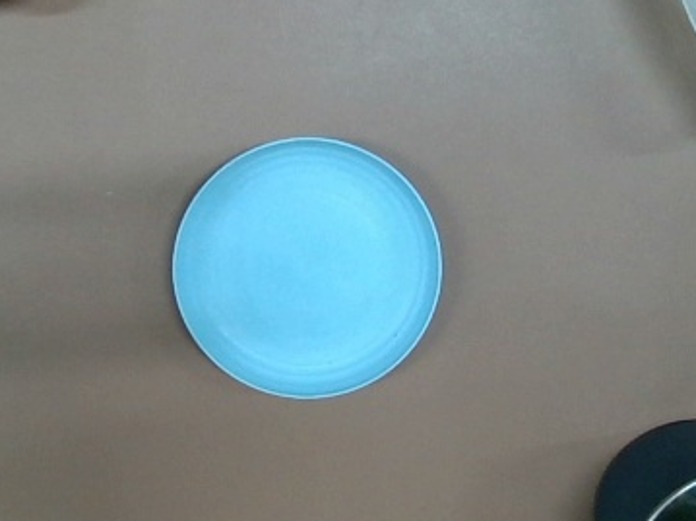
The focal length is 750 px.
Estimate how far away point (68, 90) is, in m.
0.55
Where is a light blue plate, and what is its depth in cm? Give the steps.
Pixel: (305, 268)
Edge pixels: (171, 268), (442, 268)
Size in pixels = 442 - 171 = 271 px
Actual size ≈ 20.6 cm
Distance from the camera = focal length × actual size / size in pixels = 750 × 20.6 / 271 = 57.0 cm
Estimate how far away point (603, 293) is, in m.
0.59
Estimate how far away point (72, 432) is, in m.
0.61
